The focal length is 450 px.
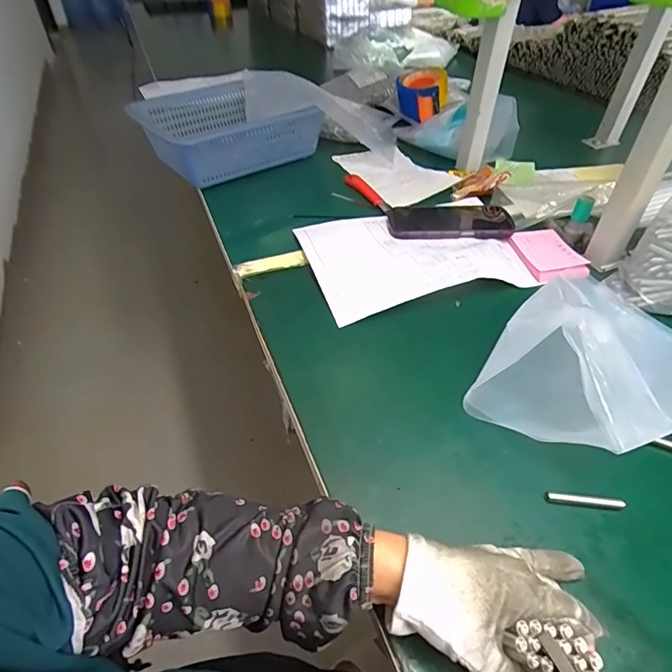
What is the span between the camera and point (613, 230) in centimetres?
55.6

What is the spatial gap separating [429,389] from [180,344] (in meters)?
1.959

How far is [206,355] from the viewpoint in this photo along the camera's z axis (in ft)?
7.187

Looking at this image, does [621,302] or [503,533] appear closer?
[503,533]

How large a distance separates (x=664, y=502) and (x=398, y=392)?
233mm

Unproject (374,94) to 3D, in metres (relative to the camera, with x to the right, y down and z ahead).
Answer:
(0.091, -0.572, 1.070)

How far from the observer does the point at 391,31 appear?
1659 millimetres

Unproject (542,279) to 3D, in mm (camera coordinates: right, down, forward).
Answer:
(259, -71, 565)

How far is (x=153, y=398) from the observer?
6.352ft

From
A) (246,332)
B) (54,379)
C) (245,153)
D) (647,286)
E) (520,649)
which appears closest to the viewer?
(520,649)

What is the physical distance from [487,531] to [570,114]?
1.227 m

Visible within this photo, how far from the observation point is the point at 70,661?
22.5cm

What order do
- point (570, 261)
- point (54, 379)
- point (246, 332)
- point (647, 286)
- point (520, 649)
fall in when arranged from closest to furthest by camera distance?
1. point (520, 649)
2. point (647, 286)
3. point (570, 261)
4. point (54, 379)
5. point (246, 332)

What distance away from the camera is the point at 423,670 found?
0.282 metres

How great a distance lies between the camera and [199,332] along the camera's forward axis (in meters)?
2.191

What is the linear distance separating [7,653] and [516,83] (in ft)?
5.181

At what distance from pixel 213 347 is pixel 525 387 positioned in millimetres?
1933

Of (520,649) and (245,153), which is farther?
(245,153)

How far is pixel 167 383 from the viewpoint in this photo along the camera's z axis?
205.0cm

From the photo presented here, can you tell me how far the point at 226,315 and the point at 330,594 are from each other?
191.1 cm

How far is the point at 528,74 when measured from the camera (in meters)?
1.355

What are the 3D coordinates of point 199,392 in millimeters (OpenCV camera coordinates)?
(-659, 272, 2176)

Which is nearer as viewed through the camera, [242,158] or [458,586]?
[458,586]
